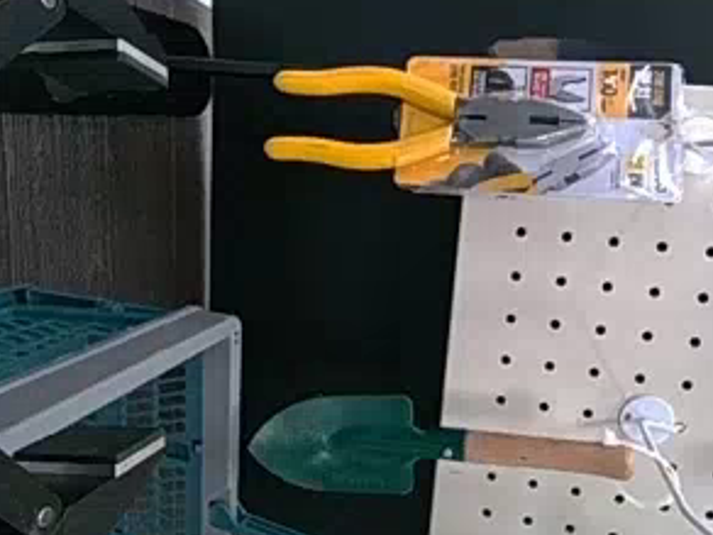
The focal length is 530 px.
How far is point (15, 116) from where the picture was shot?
0.341 m

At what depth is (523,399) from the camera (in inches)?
13.94

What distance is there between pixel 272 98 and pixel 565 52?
264 mm

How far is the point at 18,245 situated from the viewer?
0.353 meters

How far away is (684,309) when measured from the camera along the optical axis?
312 millimetres

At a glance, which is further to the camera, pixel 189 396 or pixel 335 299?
pixel 335 299

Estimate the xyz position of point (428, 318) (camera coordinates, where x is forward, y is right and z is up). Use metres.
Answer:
(0.476, 0.066, -0.046)

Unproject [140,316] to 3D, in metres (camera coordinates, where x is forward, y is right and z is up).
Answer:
(0.320, -0.124, -0.028)

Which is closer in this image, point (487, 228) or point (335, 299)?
point (487, 228)

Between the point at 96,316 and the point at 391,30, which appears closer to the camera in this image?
the point at 96,316

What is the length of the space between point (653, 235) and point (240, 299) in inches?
15.01

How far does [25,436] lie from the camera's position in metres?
0.186

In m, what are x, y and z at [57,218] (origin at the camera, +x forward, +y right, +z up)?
(0.380, -0.202, 0.034)

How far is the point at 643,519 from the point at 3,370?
0.387 m

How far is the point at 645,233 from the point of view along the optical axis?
0.312 m

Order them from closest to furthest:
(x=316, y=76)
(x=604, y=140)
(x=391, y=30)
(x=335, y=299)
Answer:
(x=604, y=140) < (x=316, y=76) < (x=391, y=30) < (x=335, y=299)

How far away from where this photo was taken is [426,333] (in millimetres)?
478

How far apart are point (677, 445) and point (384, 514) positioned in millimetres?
297

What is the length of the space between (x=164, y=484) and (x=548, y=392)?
0.251 m

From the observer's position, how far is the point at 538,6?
40.9cm

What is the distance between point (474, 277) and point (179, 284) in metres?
0.302

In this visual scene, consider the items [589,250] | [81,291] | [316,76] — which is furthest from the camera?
[81,291]

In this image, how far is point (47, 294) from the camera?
348 mm
